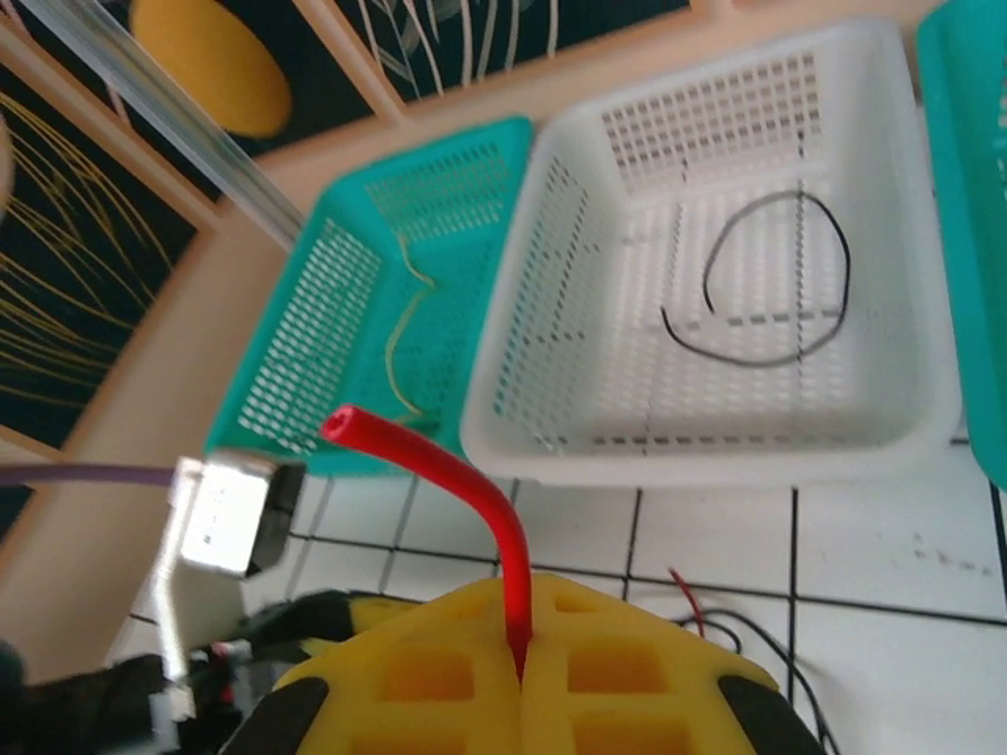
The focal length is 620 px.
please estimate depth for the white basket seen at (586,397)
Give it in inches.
19.1 in

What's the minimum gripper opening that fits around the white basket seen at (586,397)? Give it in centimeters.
26.3 cm

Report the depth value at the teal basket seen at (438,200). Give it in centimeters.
65.5 cm

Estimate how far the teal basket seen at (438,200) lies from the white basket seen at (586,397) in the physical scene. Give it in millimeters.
297 mm

